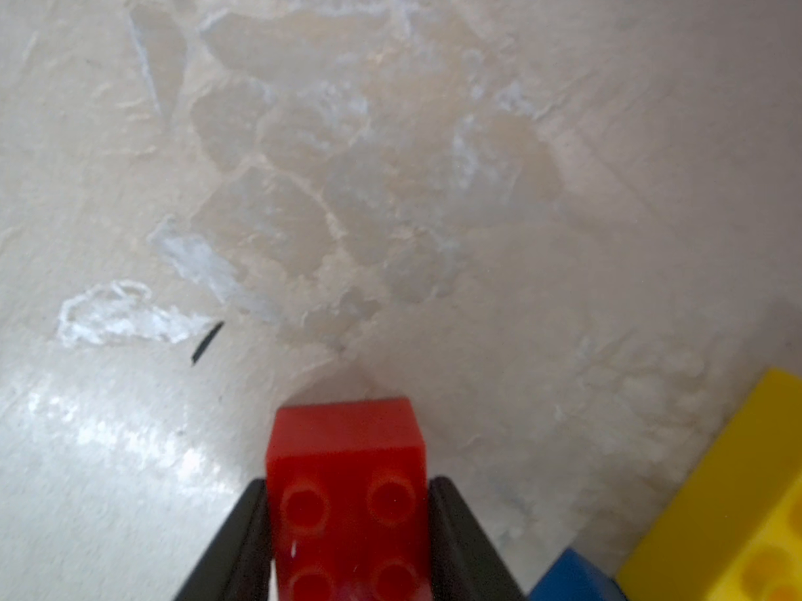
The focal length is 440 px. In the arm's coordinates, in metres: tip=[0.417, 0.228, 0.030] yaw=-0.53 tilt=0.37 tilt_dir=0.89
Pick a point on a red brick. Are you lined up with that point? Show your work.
Red brick: pixel (345, 434)
Going straight down, the gripper lands at: (353, 510)
Gap right in the picture ≈ -0.002 m
Gap up in the picture ≈ 0.016 m
Picture right, in the arm's axes = (cos(yaw), sin(yaw)) = (cos(-0.53), sin(-0.53)) = (0.863, -0.506)
Picture up, in the arm's axes = (-sin(yaw), cos(yaw)) = (0.506, 0.863)
Move = gap right × picture right + gap up × picture up = -0.002 × (0.863, -0.506) + 0.016 × (0.506, 0.863) = (0.006, 0.015) m
New position = tip + move = (0.417, 0.228) + (0.006, 0.015) = (0.423, 0.243) m
Length of the move = √(0.006² + 0.015²) = 0.016 m
Lined up (within 0.02 m)? 0.016 < 0.02, so yes
